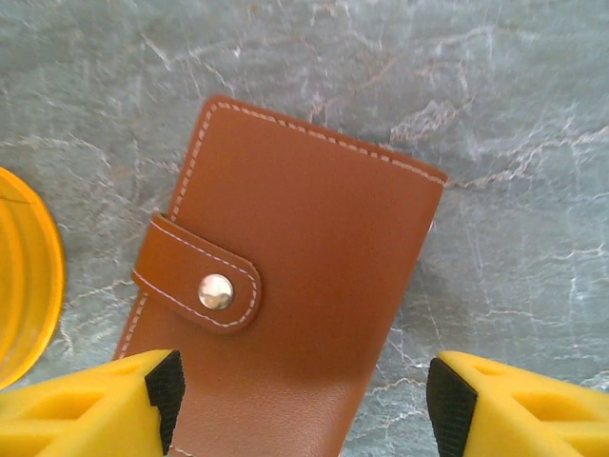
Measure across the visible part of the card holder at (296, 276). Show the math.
Physical size ≈ 7.7 cm
Opposite edges: (141, 246), (384, 343)
Apparent size = √((384 − 141)² + (343 − 246)²) = 262 px
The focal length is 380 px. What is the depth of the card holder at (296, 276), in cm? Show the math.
Depth = focal length × physical size / apparent size = 380 × 7.7 / 262 = 11.2 cm
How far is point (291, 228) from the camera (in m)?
0.103
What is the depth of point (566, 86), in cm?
11.3
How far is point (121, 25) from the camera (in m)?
0.136
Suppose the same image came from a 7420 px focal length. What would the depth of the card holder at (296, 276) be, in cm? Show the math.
Depth = focal length × physical size / apparent size = 7420 × 7.7 / 262 = 218.1 cm
